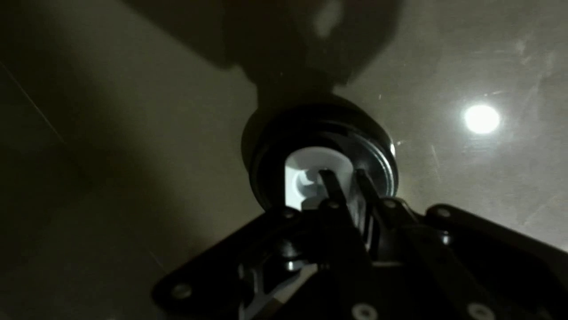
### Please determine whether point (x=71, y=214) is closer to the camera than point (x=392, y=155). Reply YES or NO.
NO

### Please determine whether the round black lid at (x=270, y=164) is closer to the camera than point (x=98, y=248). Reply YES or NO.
YES

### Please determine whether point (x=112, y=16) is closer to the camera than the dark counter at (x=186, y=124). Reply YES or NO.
YES

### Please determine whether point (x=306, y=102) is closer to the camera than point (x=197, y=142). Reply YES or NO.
YES

